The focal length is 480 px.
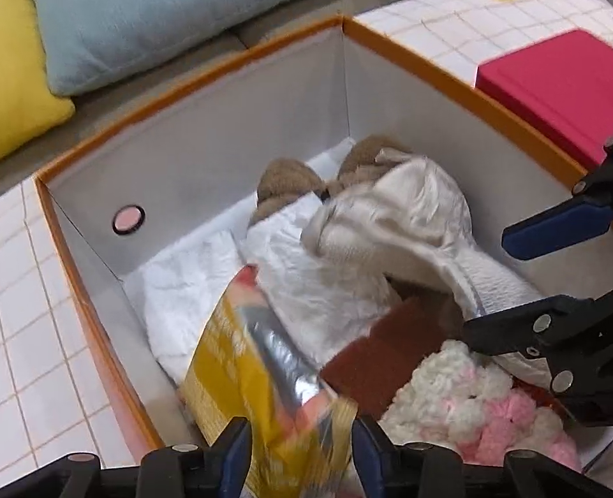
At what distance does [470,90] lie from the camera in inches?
9.08

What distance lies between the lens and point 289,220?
0.260 m

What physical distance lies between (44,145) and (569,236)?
0.481m

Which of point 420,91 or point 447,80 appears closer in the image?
point 447,80

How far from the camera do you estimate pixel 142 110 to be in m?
0.252

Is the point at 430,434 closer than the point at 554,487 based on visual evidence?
No

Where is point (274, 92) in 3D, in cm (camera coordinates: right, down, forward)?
(-2.0, -10.2, 29.9)

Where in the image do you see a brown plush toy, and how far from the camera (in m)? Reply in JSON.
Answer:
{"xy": [283, 179], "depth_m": 0.291}

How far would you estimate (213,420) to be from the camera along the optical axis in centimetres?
19.4

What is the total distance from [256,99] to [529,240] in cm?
18.8

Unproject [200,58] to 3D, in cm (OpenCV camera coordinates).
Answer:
(-11.8, -22.0, 50.7)

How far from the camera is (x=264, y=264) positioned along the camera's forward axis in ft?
0.831

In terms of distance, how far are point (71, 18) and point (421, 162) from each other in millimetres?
411

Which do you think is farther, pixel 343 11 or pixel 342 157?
pixel 343 11

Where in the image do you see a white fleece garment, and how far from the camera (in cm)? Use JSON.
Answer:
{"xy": [395, 213], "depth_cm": 19.9}

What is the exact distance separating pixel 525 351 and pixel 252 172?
0.773 ft

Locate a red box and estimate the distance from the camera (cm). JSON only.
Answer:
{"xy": [580, 86], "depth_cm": 22.5}

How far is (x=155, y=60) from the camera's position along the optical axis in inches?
18.50

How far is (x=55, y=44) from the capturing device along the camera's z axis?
0.418 metres

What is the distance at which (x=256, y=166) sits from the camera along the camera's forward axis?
33.5cm

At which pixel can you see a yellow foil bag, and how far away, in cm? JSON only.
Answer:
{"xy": [235, 348], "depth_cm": 19.3}

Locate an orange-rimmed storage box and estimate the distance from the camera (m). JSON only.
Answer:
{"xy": [199, 84], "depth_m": 0.263}
